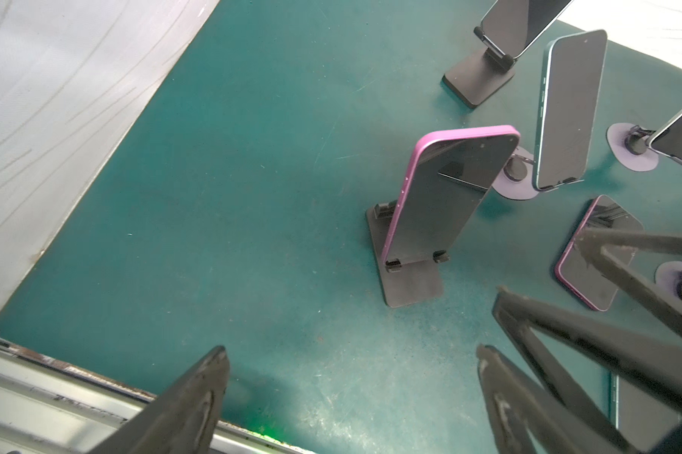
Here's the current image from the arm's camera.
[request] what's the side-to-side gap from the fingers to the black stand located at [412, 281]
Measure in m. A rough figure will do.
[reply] 0.07 m to the right.
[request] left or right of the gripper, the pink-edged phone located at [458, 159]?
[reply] Right.
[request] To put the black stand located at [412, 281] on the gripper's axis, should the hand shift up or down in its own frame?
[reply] Down.
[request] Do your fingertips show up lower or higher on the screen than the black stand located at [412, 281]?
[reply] Lower.
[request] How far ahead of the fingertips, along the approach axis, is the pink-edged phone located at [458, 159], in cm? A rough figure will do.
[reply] 10 cm.
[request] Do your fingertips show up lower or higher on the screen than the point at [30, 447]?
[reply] Higher.
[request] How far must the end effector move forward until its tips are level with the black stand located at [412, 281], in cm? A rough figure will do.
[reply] 17 cm.
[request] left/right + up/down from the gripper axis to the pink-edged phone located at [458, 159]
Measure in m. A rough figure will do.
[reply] 0.07 m to the right; 0.05 m up.
